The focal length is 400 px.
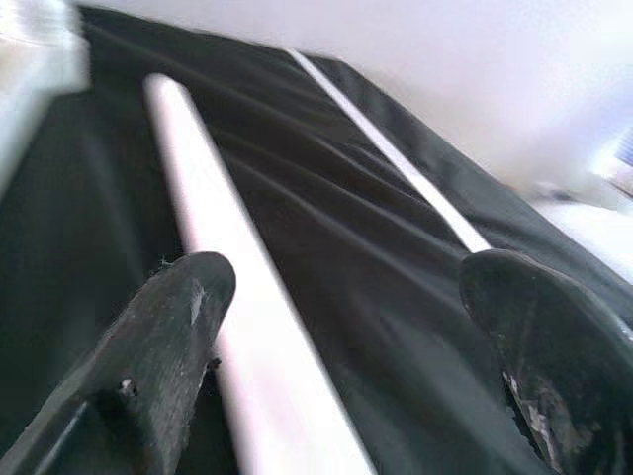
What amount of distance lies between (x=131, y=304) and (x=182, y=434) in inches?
0.99

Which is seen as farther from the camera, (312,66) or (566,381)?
(312,66)

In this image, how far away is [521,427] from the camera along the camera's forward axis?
0.076 m

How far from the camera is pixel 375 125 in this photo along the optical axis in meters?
0.438

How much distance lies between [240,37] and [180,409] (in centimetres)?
56.7

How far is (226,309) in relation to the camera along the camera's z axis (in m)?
0.097

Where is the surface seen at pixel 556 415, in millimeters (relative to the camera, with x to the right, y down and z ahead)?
(40, 31, 66)

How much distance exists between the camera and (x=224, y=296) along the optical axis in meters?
0.092

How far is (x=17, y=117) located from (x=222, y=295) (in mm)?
213

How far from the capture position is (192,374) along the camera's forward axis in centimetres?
7.4

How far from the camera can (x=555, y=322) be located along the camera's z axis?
0.069 m

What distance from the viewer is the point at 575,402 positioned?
0.063 meters

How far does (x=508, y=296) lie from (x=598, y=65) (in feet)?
3.243

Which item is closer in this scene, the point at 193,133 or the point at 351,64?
the point at 193,133

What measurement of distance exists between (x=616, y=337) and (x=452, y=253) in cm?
20.1

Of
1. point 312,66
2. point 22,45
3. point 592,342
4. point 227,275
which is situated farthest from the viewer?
point 312,66

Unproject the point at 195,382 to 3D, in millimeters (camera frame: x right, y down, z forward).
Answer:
(-23, 29, 75)

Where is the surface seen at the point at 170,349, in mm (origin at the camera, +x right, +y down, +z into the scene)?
(-24, 20, 66)

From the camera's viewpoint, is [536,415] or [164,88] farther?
[164,88]

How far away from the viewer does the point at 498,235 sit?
0.302m

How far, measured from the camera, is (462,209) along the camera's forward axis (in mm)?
320

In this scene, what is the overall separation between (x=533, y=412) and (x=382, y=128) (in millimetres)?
396

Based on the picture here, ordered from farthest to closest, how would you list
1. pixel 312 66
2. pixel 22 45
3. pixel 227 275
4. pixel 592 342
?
pixel 312 66 → pixel 22 45 → pixel 227 275 → pixel 592 342
